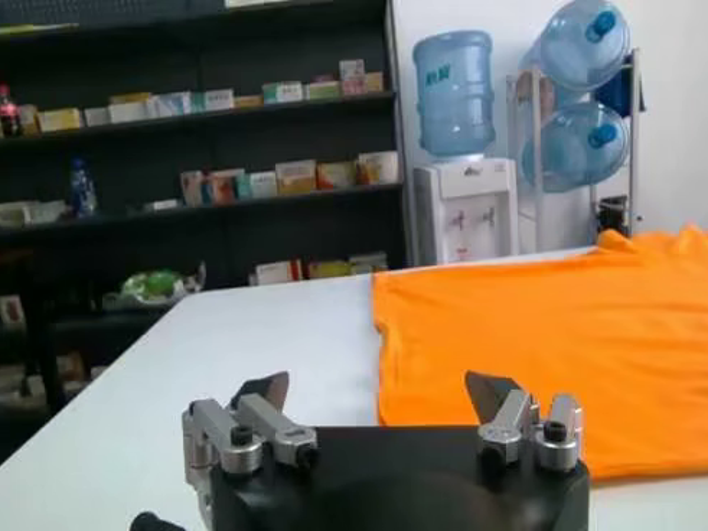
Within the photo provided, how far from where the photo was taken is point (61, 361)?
79.21 inches

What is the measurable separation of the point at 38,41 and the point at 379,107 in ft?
3.86

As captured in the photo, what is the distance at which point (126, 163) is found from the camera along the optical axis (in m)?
1.87

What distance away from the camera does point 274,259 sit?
1945 millimetres

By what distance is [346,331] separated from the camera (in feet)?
1.63

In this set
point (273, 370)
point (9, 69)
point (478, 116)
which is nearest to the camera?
point (273, 370)

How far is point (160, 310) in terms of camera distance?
5.730ft

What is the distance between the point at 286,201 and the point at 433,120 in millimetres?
580

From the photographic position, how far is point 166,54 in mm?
1793

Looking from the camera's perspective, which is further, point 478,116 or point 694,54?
point 694,54

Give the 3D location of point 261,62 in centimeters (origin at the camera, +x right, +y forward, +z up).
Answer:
(-34.8, 180.5, 76.4)

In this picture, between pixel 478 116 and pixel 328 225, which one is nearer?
pixel 478 116

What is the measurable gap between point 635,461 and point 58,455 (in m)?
0.37

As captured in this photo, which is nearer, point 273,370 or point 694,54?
point 273,370

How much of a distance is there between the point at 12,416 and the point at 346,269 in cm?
140.3

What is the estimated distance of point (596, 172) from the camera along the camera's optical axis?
1545 millimetres

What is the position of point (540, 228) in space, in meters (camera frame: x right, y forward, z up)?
(0.652, 1.659, 0.128)

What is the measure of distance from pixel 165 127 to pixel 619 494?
6.061 feet

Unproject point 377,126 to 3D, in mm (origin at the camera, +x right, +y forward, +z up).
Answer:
(90, 1852, 538)

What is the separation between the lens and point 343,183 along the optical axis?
180.8 cm

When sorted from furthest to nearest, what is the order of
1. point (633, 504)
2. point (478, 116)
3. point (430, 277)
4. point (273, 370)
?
point (478, 116) → point (430, 277) → point (273, 370) → point (633, 504)

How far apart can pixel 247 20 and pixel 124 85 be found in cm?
57.1

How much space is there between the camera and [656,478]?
0.793 ft
